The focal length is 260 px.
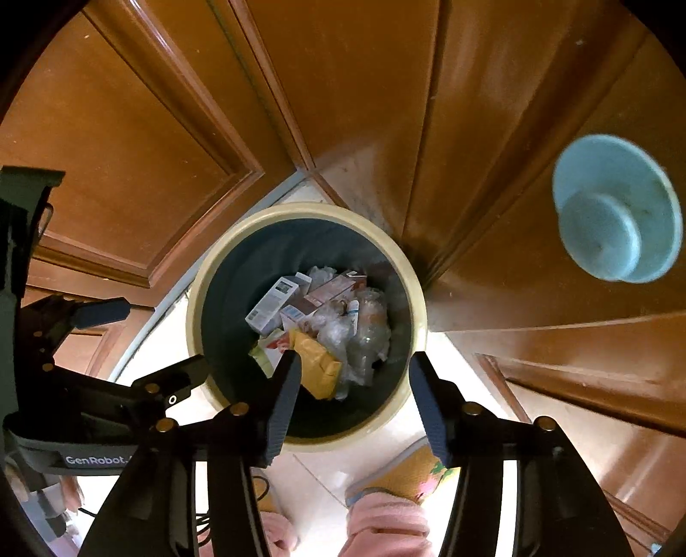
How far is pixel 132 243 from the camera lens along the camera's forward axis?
1.124 feet

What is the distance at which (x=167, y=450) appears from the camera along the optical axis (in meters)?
0.055

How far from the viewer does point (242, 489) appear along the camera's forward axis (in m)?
0.048

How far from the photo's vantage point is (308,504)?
357 mm

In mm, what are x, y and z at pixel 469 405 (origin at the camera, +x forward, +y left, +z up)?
(82, -42, -40)

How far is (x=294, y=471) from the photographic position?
0.371 meters

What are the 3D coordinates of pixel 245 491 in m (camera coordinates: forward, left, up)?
(0.048, 0.026, -0.049)

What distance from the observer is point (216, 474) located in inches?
1.99

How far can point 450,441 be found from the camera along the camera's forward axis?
7.3 centimetres

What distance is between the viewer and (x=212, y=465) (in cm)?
5.3

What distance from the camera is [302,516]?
1.158ft

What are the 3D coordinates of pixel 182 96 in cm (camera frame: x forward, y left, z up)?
(20.9, 21.2, 24.6)

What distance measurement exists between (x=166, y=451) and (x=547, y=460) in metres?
0.117
